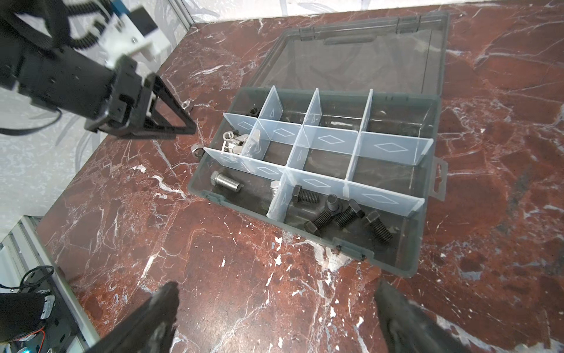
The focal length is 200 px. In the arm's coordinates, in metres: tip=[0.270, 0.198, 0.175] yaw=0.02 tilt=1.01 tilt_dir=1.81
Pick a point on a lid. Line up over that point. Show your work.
Lid: at (380, 54)
Where the gripper would land: (320, 292)
Offset right in the picture ≈ 0.147 m
Offset up in the picture ≈ 0.340 m
Picture right, in the arm's axes = (cos(yaw), sin(yaw)) = (cos(0.02), sin(0.02)) = (1.000, 0.020)
Picture up, in the arm's axes = (-sin(yaw), cos(yaw)) = (-0.020, 1.000)
Move = offset right × picture right + offset up × picture up = 0.147 × (1.000, 0.020) + 0.340 × (-0.020, 1.000) = (0.140, 0.343) m
Goal = tip + move = (0.270, 0.198) + (0.140, 0.343) = (0.410, 0.541) m
Distance to move = √(0.140² + 0.343²) = 0.370 m
Lined up already (within 0.02 m)? 0.370 ≥ 0.02, so no
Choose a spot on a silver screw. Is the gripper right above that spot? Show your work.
Silver screw: at (222, 180)
Where the gripper would land: (320, 292)
Offset right in the picture ≈ -0.138 m
Offset up in the picture ≈ 0.153 m
Picture right, in the arm's axes = (cos(yaw), sin(yaw)) = (cos(0.02), sin(0.02)) = (1.000, 0.020)
Picture up, in the arm's axes = (-sin(yaw), cos(yaw)) = (-0.020, 1.000)
Move = offset right × picture right + offset up × picture up = -0.138 × (1.000, 0.020) + 0.153 × (-0.020, 1.000) = (-0.141, 0.150) m
Goal = tip + move = (0.270, 0.198) + (-0.141, 0.150) = (0.129, 0.348) m
Distance to move = √((-0.141)² + 0.150²) = 0.206 m
Lined up (within 0.02 m)? 0.206 ≥ 0.02, so no
